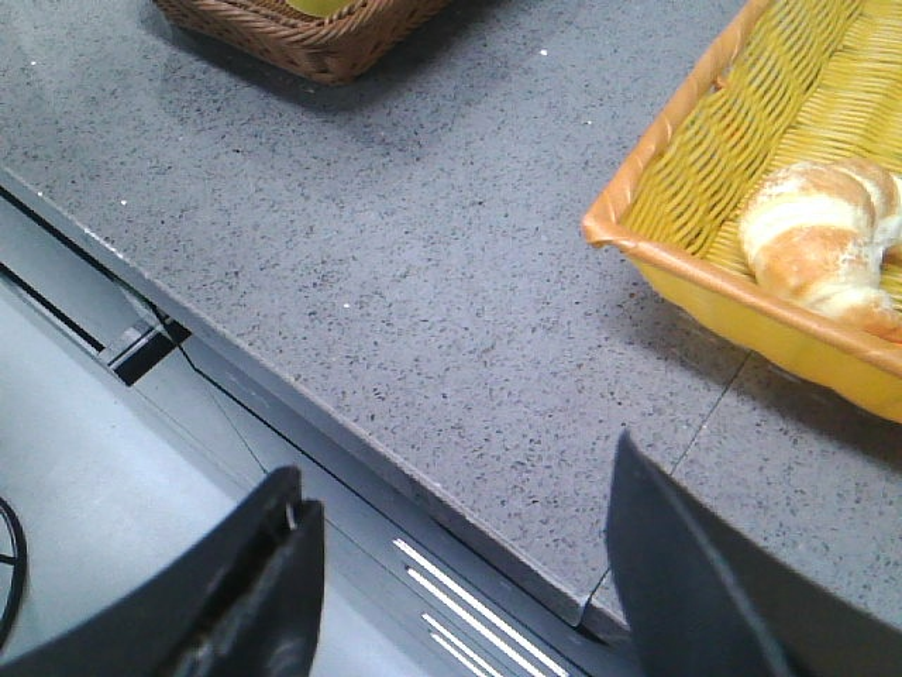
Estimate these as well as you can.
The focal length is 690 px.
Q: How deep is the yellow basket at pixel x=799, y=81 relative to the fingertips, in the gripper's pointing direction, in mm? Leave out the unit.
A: 344
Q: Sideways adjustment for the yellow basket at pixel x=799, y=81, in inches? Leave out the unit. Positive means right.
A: +8.0
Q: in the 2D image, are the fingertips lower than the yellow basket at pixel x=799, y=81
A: yes
